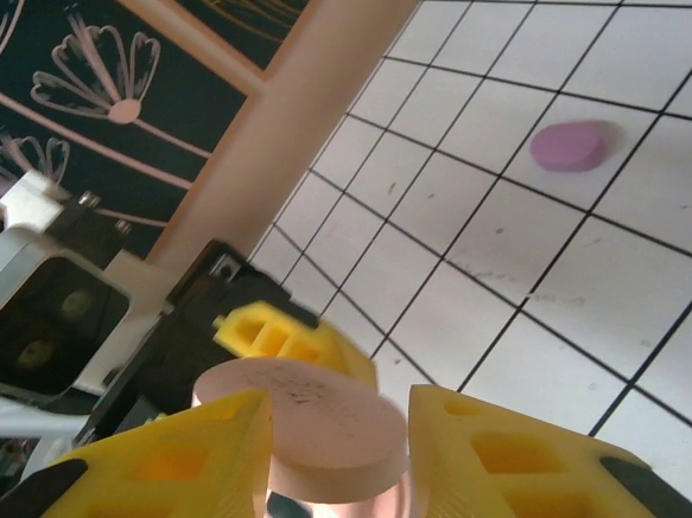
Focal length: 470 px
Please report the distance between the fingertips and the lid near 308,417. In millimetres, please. Distance is 13 mm.
